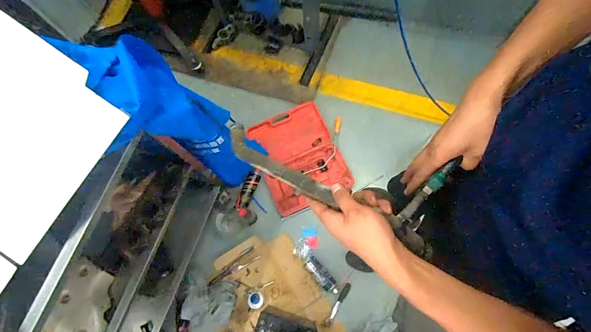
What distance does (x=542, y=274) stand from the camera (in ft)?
1.15

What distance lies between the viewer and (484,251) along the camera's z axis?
384 millimetres

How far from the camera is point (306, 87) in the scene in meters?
1.67

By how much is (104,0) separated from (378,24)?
1.50 m

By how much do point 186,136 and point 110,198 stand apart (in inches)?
14.02

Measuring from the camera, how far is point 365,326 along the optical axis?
50.31 inches

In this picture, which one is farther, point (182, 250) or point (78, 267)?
point (182, 250)

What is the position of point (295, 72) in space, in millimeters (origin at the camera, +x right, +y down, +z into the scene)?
(-1, -517, 1646)

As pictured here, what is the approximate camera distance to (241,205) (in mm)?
1426

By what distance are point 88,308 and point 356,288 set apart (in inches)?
39.40

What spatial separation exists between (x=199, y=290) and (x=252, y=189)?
1.664 feet

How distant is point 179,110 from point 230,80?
0.86 meters

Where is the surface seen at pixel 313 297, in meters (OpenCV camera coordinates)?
(0.081, 0.594, 1.353)

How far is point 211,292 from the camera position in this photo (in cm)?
135.4

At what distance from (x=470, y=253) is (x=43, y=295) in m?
0.82

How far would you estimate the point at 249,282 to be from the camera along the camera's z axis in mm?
1369

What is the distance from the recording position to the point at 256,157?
4.837 feet

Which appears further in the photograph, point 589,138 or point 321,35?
point 321,35

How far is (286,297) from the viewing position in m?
1.35

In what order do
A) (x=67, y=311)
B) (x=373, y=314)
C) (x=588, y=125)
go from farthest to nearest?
(x=373, y=314) > (x=67, y=311) > (x=588, y=125)

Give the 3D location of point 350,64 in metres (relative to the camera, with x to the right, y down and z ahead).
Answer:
(0.307, -0.563, 1.659)

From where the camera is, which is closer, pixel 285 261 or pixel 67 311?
pixel 67 311

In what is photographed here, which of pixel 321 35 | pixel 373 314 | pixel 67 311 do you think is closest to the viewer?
pixel 67 311
